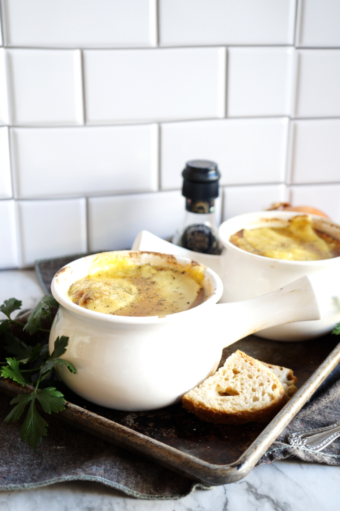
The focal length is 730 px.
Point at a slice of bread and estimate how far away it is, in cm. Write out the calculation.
Position in the image: (237, 393)
Endpoints: (183, 402), (281, 385)
Apparent size = sqrt((281 - 183)^2 + (402 - 385)^2) = 99 px
Actual size: about 6.8 cm
Depth = focal length * actual size / apparent size = 730 * 6.8 / 99 = 50.1 cm
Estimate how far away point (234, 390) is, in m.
0.505
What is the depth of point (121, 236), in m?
0.767
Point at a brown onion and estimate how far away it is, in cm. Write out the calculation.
Position in the image: (297, 208)
Endpoints: (271, 205), (327, 215)
Apparent size = sqrt((327 - 271)^2 + (215 - 205)^2) = 57 px
Actual size: about 5.9 cm
Depth = focal length * actual size / apparent size = 730 * 5.9 / 57 = 75.6 cm
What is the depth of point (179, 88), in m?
0.725
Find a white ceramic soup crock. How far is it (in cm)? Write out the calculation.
Position in the image: (159, 341)
Endpoints: (49, 349), (317, 308)
Apparent size = sqrt((317 - 49)^2 + (349 - 308)^2) = 271 px
Actual size: about 18.4 cm
Depth = focal length * actual size / apparent size = 730 * 18.4 / 271 = 49.6 cm
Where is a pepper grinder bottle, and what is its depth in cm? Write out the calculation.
Position in the image: (199, 208)
Endpoints: (198, 251), (201, 160)
Apparent size = sqrt((201 - 198)^2 + (251 - 160)^2) = 91 px
Actual size: about 8.7 cm
Depth = focal length * actual size / apparent size = 730 * 8.7 / 91 = 69.8 cm
